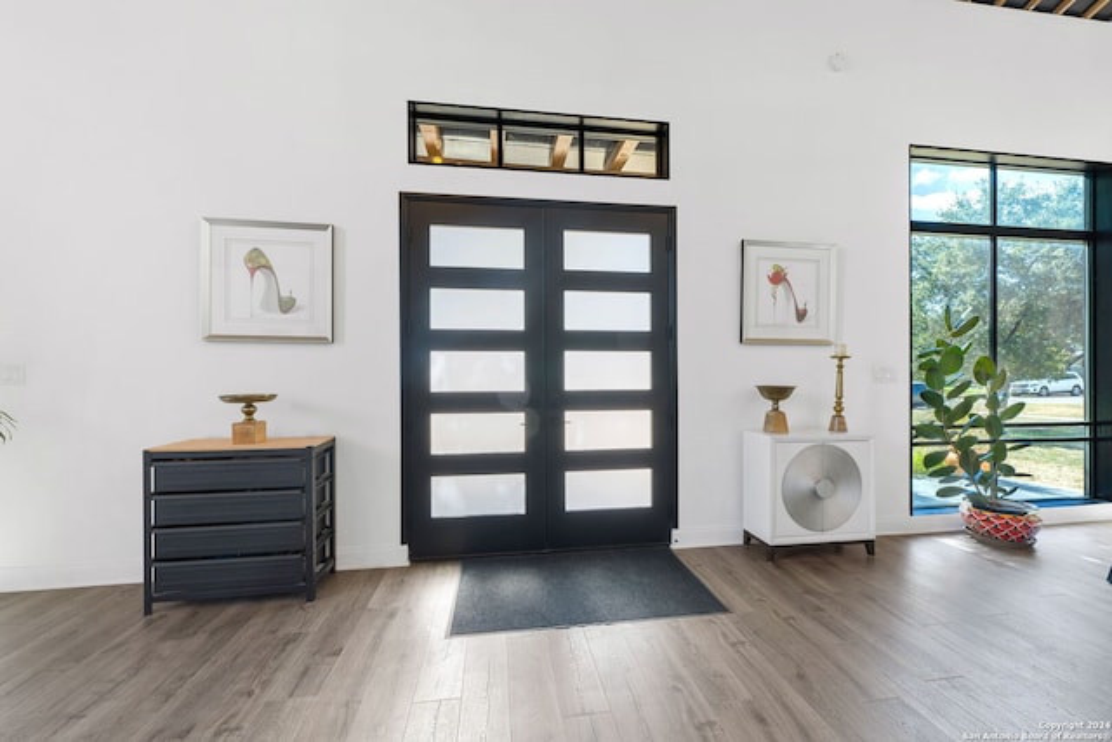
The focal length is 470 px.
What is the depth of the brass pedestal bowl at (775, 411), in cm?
314.3
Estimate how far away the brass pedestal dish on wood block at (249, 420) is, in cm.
253.5
